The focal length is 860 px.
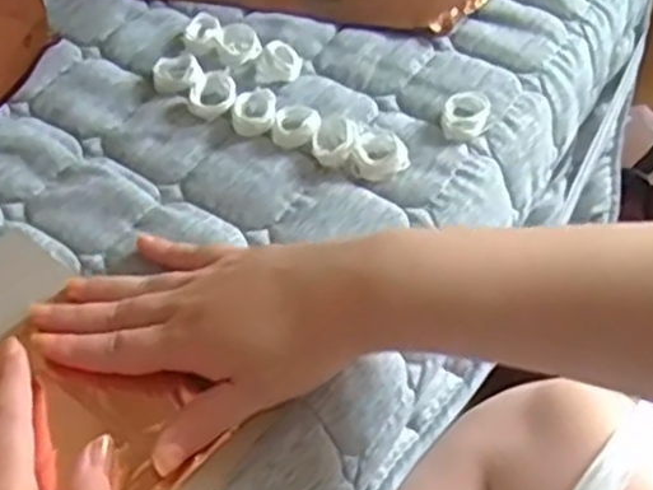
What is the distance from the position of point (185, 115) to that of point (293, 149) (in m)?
0.073

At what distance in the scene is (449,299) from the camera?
1.272 ft

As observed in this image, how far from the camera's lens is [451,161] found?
51.0 centimetres

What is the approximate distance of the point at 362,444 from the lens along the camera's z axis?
1.463 ft

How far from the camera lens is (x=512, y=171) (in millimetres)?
531

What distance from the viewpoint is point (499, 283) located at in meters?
0.385

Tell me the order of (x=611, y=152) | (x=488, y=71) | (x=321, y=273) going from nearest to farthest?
(x=321, y=273), (x=488, y=71), (x=611, y=152)

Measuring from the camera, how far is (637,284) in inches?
14.98

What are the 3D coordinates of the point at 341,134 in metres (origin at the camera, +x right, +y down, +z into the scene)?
(0.009, -0.066, 0.516)

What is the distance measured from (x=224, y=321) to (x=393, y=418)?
121 mm

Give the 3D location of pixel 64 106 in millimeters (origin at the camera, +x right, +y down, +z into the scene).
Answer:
(-167, -88, 543)

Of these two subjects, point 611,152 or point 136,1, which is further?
point 611,152

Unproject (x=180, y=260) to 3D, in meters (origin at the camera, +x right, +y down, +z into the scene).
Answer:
(-0.078, 0.008, 0.459)

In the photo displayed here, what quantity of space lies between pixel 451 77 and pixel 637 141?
2.640 feet

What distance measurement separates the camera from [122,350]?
0.420m

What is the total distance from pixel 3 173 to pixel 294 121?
17.8cm

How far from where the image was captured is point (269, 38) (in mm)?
576

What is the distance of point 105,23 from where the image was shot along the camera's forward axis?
1.925ft

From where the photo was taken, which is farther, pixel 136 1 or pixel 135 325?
pixel 136 1

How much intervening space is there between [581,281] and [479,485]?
0.838ft

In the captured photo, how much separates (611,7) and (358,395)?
33.8cm

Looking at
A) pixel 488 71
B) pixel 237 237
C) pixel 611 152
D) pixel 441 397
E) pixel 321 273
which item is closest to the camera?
pixel 321 273

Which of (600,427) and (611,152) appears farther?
(611,152)
